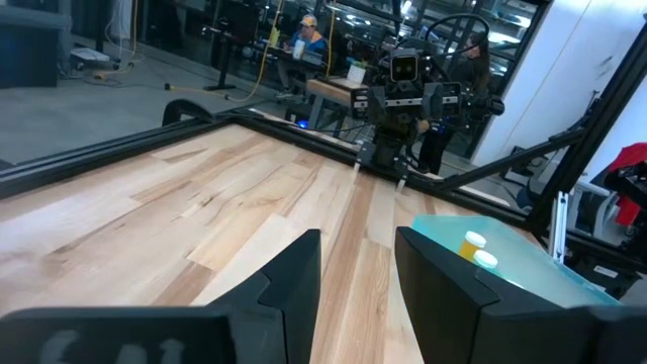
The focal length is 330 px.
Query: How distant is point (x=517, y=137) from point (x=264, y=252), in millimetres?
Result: Around 4693 millimetres
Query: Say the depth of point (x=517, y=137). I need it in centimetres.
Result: Around 425.1 centimetres
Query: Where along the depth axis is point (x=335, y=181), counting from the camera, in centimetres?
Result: Around 64.8 centimetres
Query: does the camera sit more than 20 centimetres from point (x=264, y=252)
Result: Yep
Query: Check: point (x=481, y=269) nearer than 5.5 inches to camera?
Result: Yep
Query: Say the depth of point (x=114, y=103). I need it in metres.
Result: Around 3.068 metres
